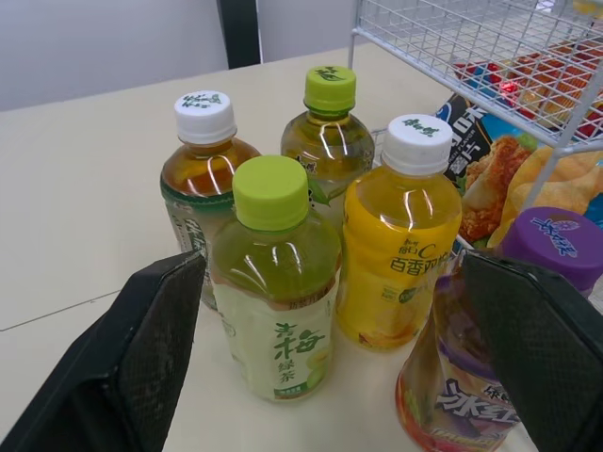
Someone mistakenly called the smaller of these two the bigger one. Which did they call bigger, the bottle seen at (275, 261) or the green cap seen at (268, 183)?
the green cap
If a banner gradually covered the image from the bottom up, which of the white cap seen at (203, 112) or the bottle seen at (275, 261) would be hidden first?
the bottle
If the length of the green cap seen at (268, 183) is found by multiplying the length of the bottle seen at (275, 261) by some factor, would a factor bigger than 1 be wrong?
yes
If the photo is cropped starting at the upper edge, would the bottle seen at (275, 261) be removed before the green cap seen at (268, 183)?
no
